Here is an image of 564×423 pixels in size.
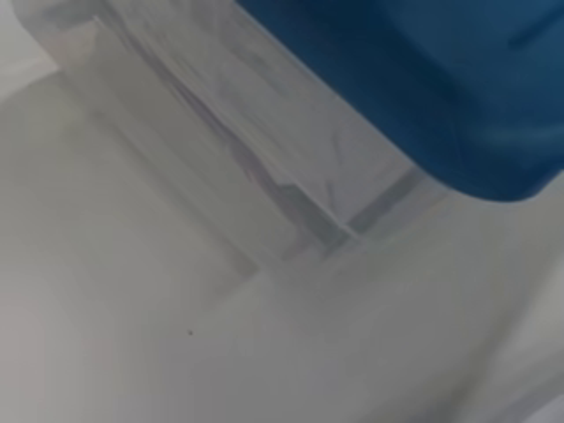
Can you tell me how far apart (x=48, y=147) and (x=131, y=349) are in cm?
13.5

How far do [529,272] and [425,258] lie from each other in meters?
0.082

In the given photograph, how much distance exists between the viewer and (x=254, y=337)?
12.08 inches

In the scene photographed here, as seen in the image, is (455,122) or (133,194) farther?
(133,194)

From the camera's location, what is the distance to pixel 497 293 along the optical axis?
0.370 metres

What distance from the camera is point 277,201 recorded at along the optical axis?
1.162ft

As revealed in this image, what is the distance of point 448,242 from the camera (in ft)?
1.243

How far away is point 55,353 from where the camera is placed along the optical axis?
10.77 inches

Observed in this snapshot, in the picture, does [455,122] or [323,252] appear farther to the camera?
[323,252]

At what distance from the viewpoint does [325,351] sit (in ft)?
1.033

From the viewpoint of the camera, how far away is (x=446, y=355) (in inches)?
13.23

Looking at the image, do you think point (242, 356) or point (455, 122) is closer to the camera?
point (455, 122)

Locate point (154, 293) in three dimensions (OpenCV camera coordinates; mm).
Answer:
(-73, 46, 302)

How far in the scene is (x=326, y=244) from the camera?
0.350 meters

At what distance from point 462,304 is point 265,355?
0.465ft

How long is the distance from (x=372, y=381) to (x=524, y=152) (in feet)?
0.728

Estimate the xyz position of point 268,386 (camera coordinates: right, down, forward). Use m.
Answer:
(-0.009, 0.097, 0.296)

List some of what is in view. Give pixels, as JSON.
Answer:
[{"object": "clear wall", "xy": [256, 166]}, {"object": "lid", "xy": [439, 80]}]
